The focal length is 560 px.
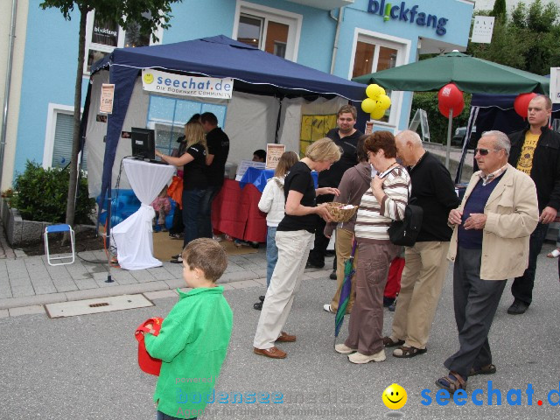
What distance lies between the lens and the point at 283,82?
290 inches

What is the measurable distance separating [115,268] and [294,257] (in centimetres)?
315

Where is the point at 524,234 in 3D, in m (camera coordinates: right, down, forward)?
(1.62, 0.16, 3.76)

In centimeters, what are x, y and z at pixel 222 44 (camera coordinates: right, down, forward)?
(-81, -234, 794)

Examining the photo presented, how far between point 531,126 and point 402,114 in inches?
345

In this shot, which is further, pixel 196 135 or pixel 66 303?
pixel 196 135

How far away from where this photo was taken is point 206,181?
6884 millimetres

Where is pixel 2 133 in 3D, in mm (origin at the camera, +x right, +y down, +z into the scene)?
(-4909, -1353, 9894)

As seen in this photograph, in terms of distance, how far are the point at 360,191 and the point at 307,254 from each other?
0.91 metres

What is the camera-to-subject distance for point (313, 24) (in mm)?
12515

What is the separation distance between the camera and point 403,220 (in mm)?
3988

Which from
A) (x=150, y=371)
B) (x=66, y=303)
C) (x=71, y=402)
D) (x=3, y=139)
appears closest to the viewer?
(x=150, y=371)

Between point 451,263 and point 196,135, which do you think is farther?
point 451,263

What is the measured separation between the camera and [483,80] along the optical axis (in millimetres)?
7791

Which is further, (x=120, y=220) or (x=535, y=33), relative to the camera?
(x=535, y=33)

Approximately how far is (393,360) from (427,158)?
5.34 feet

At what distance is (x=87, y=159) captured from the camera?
8669 mm

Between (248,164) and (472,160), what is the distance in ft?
42.2

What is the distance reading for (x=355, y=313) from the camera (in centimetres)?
439

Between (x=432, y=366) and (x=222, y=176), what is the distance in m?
3.62

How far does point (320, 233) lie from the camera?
287 inches

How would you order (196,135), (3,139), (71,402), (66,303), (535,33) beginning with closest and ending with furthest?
(71,402)
(66,303)
(196,135)
(3,139)
(535,33)

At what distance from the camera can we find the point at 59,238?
7979 millimetres
